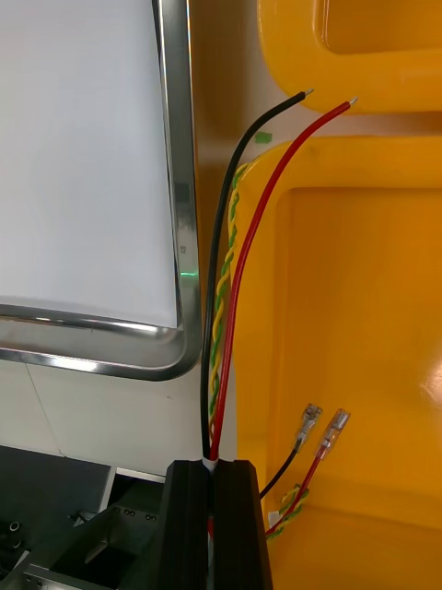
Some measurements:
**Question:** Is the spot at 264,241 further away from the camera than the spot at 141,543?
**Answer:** nope

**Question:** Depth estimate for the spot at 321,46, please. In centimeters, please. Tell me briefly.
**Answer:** Roughly 9.8 centimetres from the viewpoint.

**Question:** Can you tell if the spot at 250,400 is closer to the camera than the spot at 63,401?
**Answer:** yep

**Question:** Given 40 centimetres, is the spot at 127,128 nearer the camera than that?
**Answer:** yep

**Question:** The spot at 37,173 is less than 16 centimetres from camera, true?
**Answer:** nope

